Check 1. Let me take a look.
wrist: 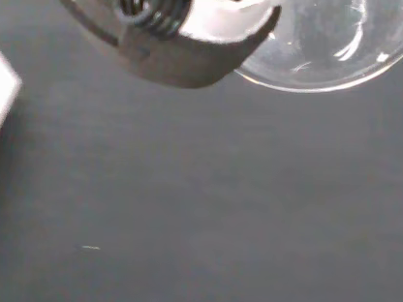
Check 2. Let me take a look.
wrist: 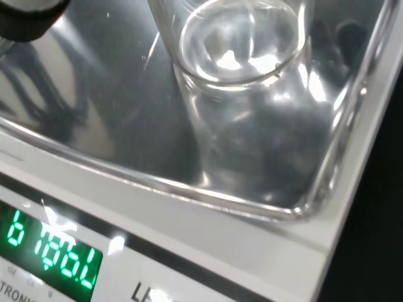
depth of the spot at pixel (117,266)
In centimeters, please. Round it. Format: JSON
{"answer_cm": 16}
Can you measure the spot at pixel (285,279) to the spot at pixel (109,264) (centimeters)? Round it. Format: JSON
{"answer_cm": 7}
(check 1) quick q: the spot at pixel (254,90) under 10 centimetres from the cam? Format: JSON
{"answer": false}
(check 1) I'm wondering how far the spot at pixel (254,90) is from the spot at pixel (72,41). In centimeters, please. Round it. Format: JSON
{"answer_cm": 12}
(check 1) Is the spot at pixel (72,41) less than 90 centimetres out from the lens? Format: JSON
{"answer": true}
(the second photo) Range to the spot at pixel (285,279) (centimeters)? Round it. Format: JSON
{"answer_cm": 14}
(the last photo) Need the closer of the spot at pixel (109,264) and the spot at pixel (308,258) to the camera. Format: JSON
{"answer": "spot at pixel (308,258)"}
